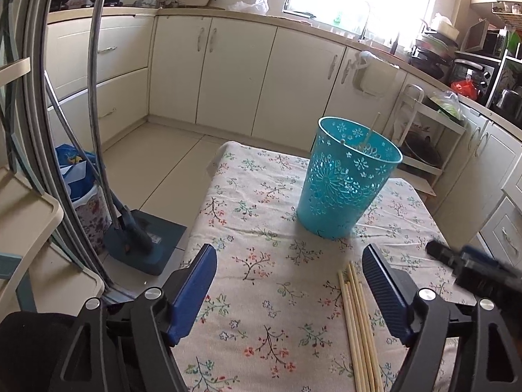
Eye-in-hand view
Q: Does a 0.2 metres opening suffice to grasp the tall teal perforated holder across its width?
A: yes
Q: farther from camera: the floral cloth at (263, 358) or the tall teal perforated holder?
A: the tall teal perforated holder
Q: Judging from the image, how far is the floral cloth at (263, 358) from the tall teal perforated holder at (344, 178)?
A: 0.233 metres
